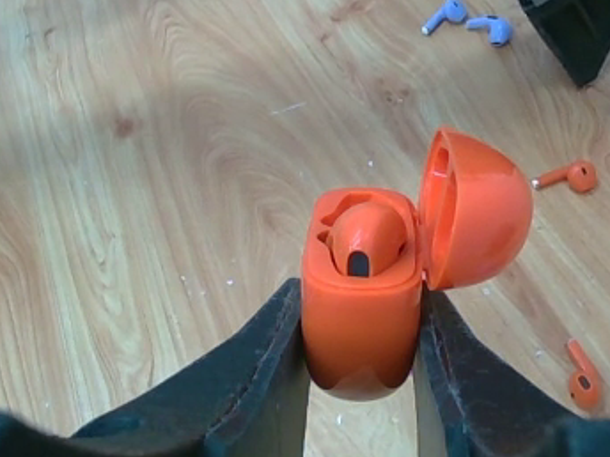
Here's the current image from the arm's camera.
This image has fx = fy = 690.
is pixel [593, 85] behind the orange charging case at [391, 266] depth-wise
yes

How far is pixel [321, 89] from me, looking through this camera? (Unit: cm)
about 43.3cm

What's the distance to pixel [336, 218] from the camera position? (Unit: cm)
about 12.2cm

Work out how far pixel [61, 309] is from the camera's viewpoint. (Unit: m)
about 0.378m

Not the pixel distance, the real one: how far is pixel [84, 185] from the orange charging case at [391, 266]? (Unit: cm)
about 34.7cm

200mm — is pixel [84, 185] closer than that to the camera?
no

